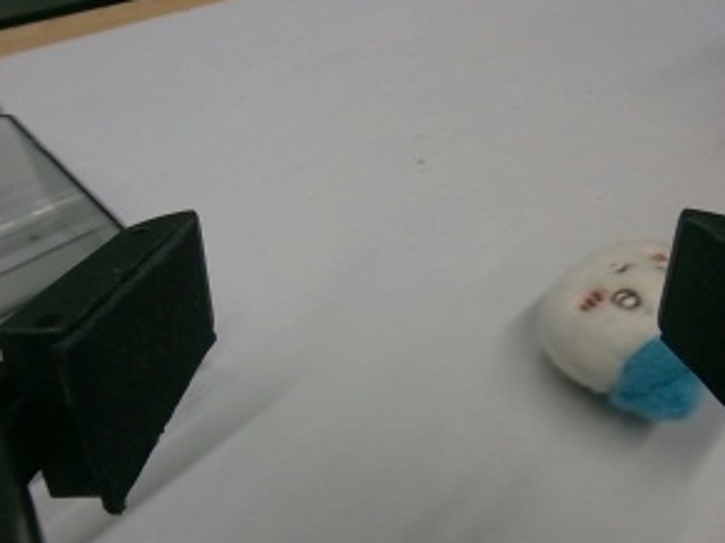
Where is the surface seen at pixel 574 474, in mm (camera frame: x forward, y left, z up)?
(154, -62, -59)

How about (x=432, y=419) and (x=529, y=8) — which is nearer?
(x=432, y=419)

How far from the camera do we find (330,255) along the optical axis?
0.222m

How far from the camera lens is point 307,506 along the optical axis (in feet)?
0.495

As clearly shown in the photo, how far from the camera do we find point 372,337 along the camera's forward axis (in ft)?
0.629

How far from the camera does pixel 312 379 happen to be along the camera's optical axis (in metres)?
0.180

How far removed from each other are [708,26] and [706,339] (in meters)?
0.428

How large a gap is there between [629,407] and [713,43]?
35.0 centimetres

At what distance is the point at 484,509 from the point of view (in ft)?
0.487

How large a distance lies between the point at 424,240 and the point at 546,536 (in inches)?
4.78

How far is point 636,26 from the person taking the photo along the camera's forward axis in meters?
0.396

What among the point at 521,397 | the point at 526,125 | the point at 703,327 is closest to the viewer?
the point at 703,327

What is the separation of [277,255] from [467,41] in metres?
0.242

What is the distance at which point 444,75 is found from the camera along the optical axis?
335mm

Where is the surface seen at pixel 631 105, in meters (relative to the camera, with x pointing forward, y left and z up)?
(0.306, -0.159, 0.098)

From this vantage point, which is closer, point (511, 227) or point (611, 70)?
point (511, 227)

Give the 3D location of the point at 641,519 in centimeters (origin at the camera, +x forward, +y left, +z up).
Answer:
(14.5, -7.7, -6.9)

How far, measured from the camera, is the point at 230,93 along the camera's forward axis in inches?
12.57

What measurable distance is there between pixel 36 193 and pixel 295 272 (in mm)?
114

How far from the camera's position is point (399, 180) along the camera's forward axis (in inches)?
10.10

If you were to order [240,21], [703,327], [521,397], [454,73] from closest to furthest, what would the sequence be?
[703,327] → [521,397] → [454,73] → [240,21]

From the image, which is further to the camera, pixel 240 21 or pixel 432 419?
pixel 240 21

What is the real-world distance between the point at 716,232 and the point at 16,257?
0.776 feet
